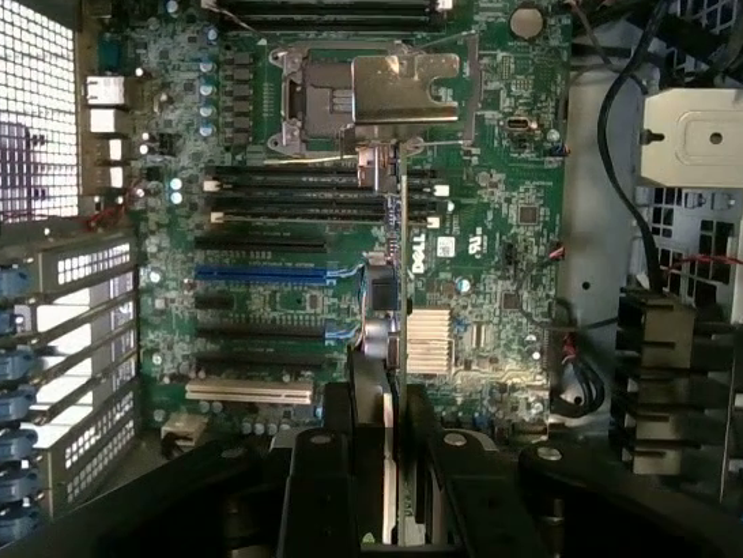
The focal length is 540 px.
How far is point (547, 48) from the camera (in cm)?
33.7
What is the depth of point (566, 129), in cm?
33.5
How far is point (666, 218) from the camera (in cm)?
33.2
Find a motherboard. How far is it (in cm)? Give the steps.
Location: (289, 163)
Endpoints: (128, 194), (561, 199)
Span in the image = √((561 − 128)² + (199 − 194)²) = 433 px
Physical span ≈ 28.6 cm
Depth = focal length × physical span / span in the image = 540 × 28.6 / 433 = 35.7 cm
